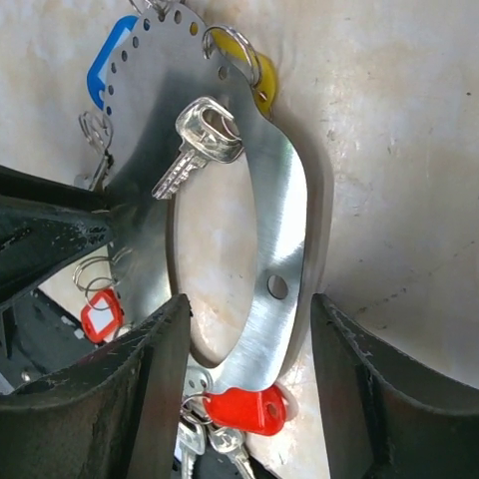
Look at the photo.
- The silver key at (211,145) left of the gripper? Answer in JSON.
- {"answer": true}
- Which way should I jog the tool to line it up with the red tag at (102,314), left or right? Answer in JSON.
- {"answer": "left"}
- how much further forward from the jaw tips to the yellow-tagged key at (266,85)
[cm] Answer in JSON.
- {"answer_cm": 4.9}
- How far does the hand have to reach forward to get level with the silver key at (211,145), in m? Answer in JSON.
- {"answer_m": 0.047}
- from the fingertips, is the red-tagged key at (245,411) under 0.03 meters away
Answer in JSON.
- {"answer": false}
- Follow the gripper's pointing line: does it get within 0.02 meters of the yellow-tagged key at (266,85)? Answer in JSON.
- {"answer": false}
